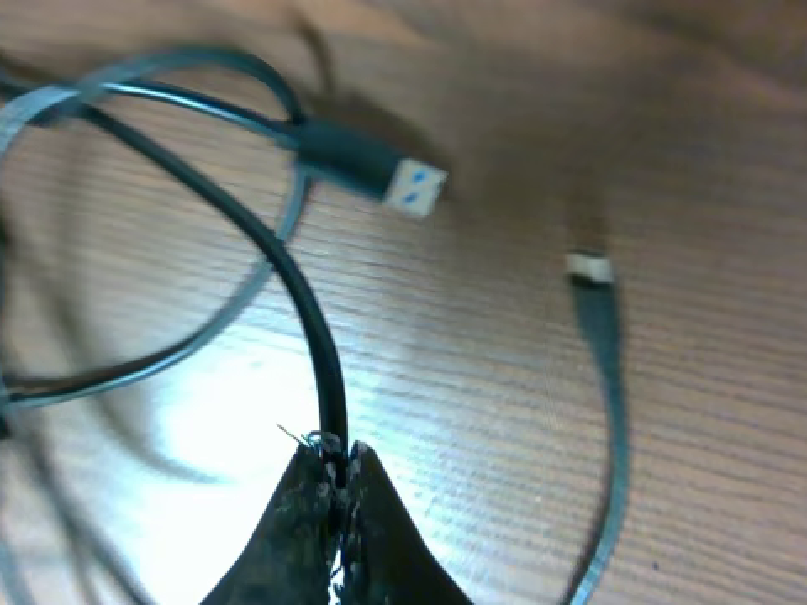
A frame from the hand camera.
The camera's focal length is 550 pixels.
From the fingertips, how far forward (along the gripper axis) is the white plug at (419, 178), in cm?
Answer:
8.5 cm
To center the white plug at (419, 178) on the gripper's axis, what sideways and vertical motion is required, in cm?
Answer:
2.7 cm right, 3.8 cm up
